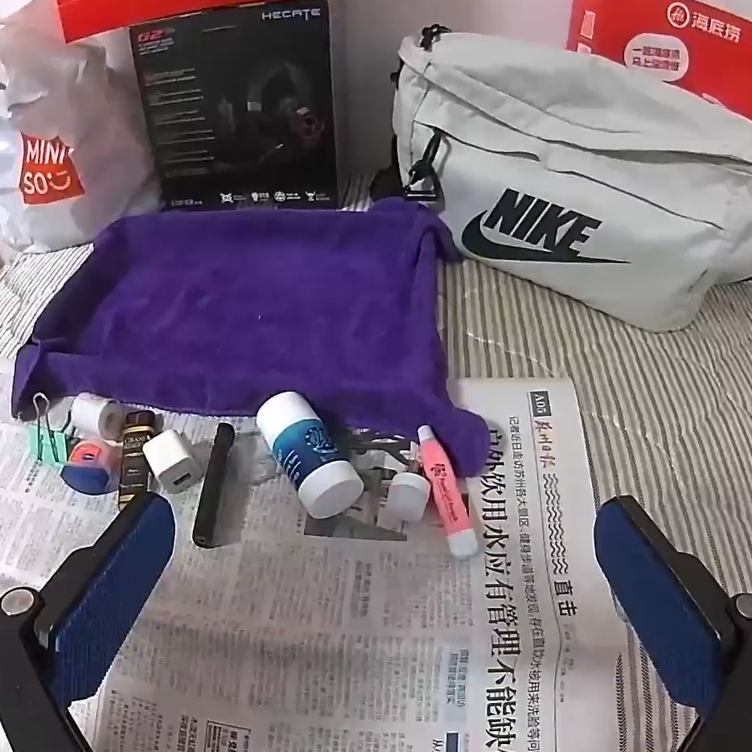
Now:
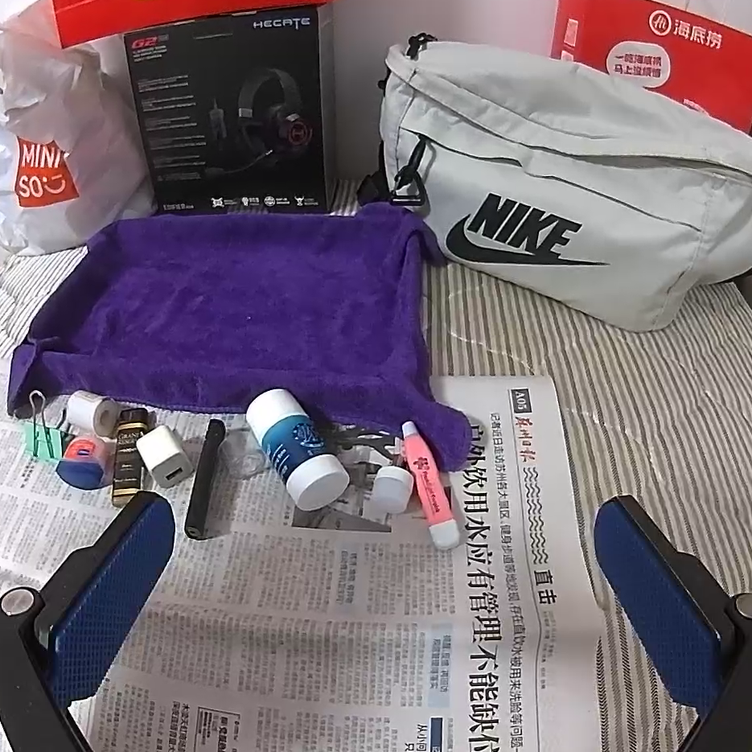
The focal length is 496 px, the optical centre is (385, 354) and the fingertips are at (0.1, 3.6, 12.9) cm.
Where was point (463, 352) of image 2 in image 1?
[480, 353]
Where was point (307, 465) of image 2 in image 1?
[320, 471]
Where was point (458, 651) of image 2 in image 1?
[475, 664]
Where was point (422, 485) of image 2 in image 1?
[439, 492]
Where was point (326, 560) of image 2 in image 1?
[340, 570]
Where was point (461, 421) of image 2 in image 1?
[479, 425]
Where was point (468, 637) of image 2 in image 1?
[486, 650]
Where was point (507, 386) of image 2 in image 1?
[526, 388]
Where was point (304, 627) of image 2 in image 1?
[317, 641]
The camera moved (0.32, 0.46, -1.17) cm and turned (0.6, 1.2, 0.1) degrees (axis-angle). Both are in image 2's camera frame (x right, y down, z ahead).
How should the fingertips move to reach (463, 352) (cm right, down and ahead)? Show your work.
Same point in image 1: (480, 353)
Lens distortion: small
Corrected for the turn = (480, 353) rotated by (-0.6, -1.2, -0.1) degrees = (469, 358)
Parallax in x = 469 - 463 = 6 px, too small to triangulate
Depth ~ 38.6 cm
Right of the camera = (x - centre x) * depth / focal length = (463 - 385) * 38.6 / 496 = 6.1 cm
Down from the camera = (y - centre y) * depth / focal length = (352 - 354) * 38.6 / 496 = -0.2 cm
From the fingertips = (right, down, depth) - fingertips = (6.1, -0.2, 38.6) - (0.1, 3.6, 12.9) = (6.0, -3.8, 25.7) cm
Between the fingers? no
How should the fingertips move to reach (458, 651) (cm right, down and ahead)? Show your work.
Same point in image 1: (475, 664)
Lens distortion: too large to triangulate
Depth ~ 22.0 cm
Right of the camera ~ 3.7 cm
Down from the camera ~ 15.2 cm
From the fingertips = (right, down, depth) - fingertips = (3.7, 15.2, 22.0) - (0.1, 3.6, 12.9) = (3.6, 11.6, 9.1) cm
Between the fingers? no
